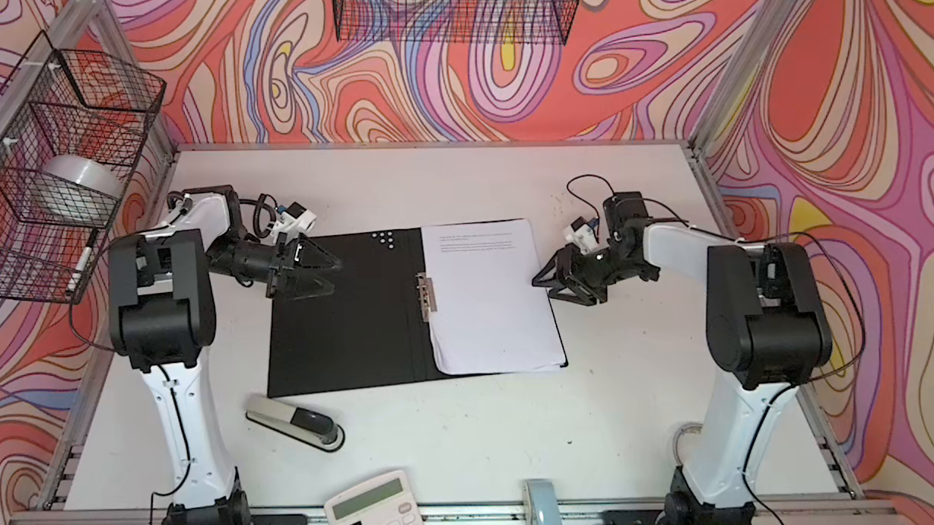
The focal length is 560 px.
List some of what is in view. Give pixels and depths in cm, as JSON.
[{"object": "silver tape roll in basket", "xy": [78, 188], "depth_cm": 71.6}, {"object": "black grey stapler", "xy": [316, 429], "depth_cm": 78.8}]
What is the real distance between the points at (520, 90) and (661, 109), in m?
0.320
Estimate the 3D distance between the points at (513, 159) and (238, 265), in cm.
68.3
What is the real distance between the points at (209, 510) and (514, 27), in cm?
90.9
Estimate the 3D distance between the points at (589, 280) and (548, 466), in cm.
28.8
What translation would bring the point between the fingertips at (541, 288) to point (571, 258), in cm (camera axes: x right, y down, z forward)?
2.8, -6.3, -8.5
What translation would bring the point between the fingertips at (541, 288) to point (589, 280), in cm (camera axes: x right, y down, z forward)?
5.5, -2.8, -9.2
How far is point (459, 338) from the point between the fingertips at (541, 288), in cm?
17.9
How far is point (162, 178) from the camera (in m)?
1.237
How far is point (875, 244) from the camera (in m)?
0.803
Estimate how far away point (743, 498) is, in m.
0.636
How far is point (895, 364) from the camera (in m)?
0.769
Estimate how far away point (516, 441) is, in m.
0.837
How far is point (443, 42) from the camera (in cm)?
110.7
